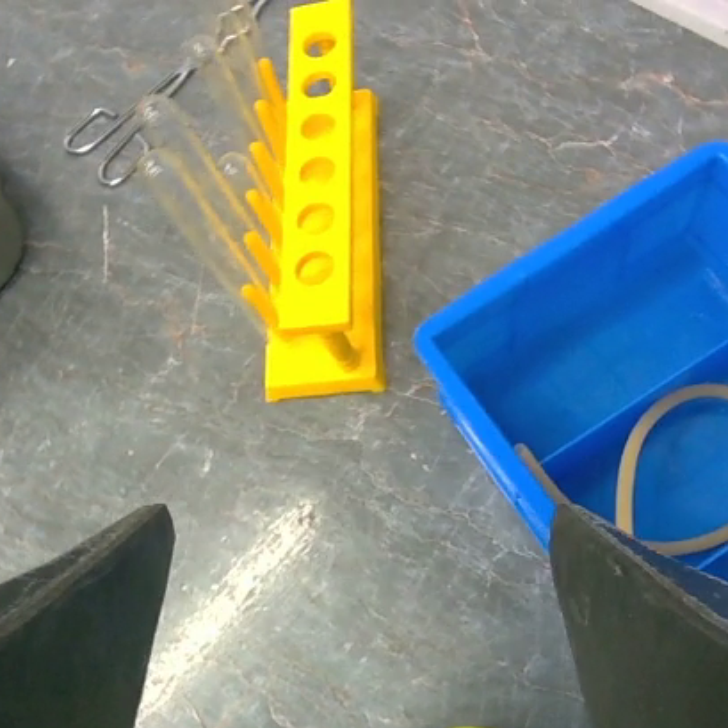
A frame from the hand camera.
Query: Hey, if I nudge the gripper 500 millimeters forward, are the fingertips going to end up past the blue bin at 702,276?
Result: Yes.
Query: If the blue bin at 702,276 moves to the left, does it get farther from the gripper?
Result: No.
